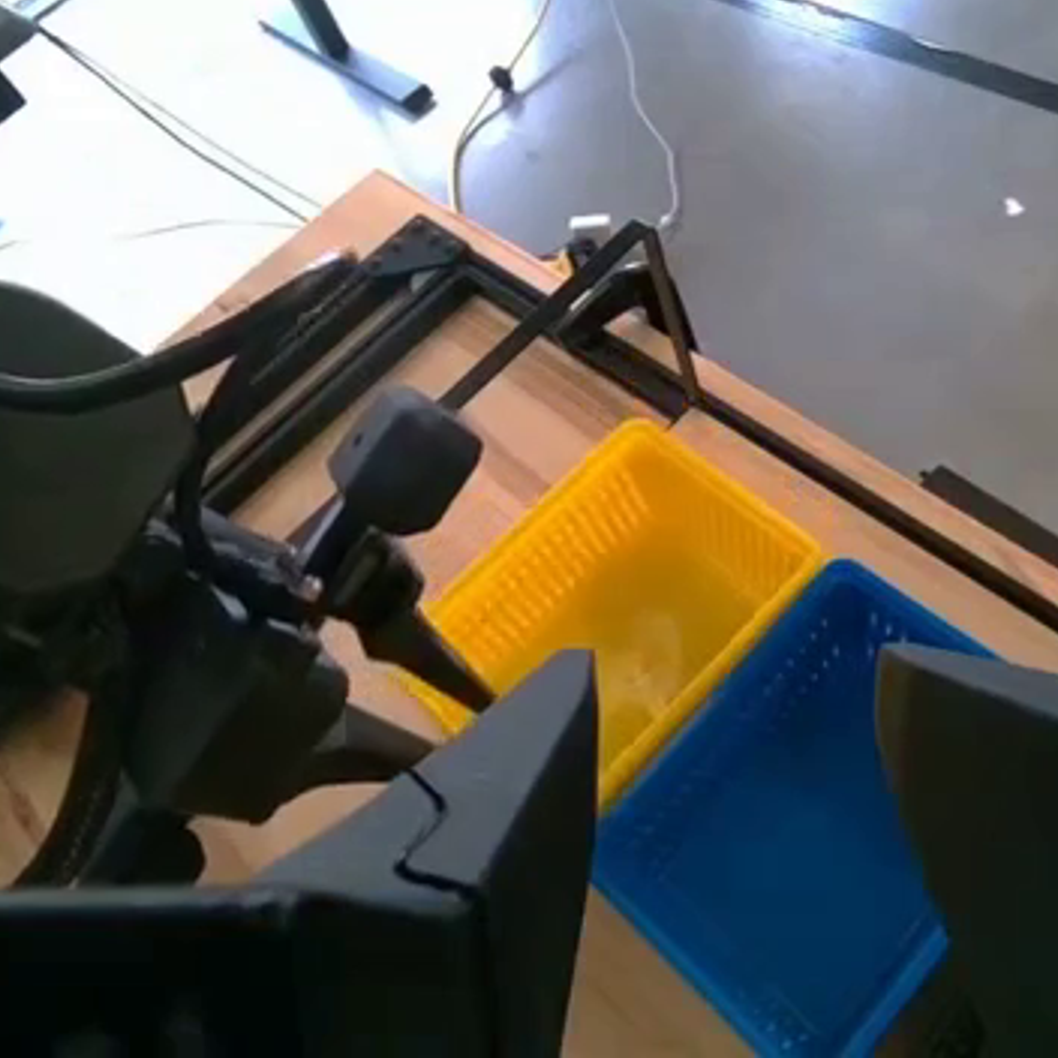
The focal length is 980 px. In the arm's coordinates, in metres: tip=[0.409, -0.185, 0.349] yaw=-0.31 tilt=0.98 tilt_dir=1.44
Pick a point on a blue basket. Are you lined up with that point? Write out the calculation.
Blue basket: at (758, 867)
Where the gripper would land if lowered straight down: (878, 1000)
Offset right in the picture ≈ -0.047 m
Offset up in the picture ≈ 0.066 m
Picture right, in the arm's axes = (cos(yaw), sin(yaw)) = (cos(-0.31), sin(-0.31)) = (0.952, -0.305)
Picture up, in the arm's axes = (-sin(yaw), cos(yaw)) = (0.305, 0.952)
Move = offset right × picture right + offset up × picture up = -0.047 × (0.952, -0.305) + 0.066 × (0.305, 0.952) = (-0.025, 0.077) m
Target = tip + move = (0.409, -0.185) + (-0.025, 0.077) = (0.384, -0.108) m
Distance to move = √((-0.025)² + 0.077²) = 0.081 m
Lined up (within 0.02 m)? 0.081 ≥ 0.02, so no
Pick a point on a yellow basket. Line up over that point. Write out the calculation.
Yellow basket: at (650, 563)
Where the gripper would land if lowered straight down: (878, 1000)
Offset right in the picture ≈ -0.087 m
Offset up in the picture ≈ 0.203 m
Picture right, in the arm's axes = (cos(yaw), sin(yaw)) = (cos(-0.31), sin(-0.31)) = (0.952, -0.305)
Picture up, in the arm's axes = (-sin(yaw), cos(yaw)) = (0.305, 0.952)
Move = offset right × picture right + offset up × picture up = -0.087 × (0.952, -0.305) + 0.203 × (0.305, 0.952) = (-0.021, 0.220) m
Target = tip + move = (0.409, -0.185) + (-0.021, 0.220) = (0.388, 0.035) m
Distance to move = √((-0.021)² + 0.220²) = 0.221 m
Lined up to begin with (within 0.02 m)? 0.221 ≥ 0.02, so no
